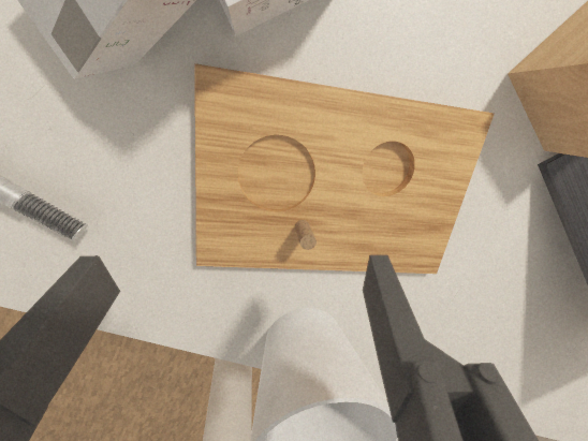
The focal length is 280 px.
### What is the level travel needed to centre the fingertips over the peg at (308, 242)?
4 centimeters

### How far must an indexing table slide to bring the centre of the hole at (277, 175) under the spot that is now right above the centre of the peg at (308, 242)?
4 centimeters

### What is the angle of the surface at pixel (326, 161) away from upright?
90 degrees

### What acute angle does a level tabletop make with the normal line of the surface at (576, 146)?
0 degrees

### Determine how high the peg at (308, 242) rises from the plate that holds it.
2 centimeters

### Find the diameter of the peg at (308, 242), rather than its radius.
1 centimeter

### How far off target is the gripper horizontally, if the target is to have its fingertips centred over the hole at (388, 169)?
9 centimeters

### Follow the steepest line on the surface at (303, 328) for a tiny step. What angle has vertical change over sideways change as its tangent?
81 degrees

